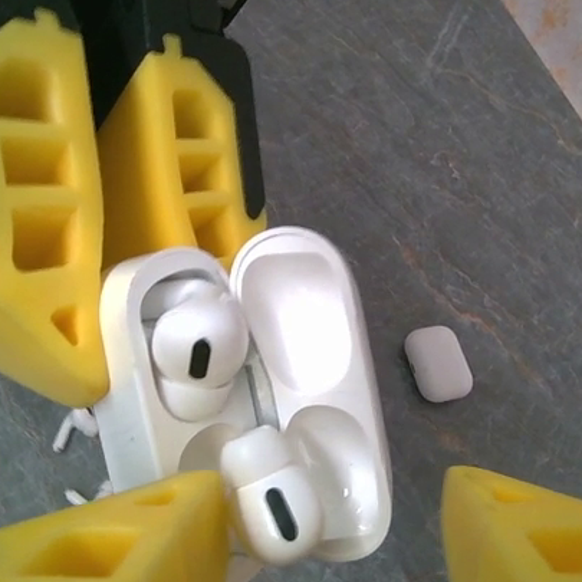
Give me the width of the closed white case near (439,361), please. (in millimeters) 43
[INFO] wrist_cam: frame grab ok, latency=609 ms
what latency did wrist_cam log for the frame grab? The logged latency was 609 ms.
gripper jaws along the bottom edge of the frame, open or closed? The gripper is open, with a wide gap between its jaws.
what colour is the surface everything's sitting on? Dark grey
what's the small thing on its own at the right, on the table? It's a small closed white earbud case.
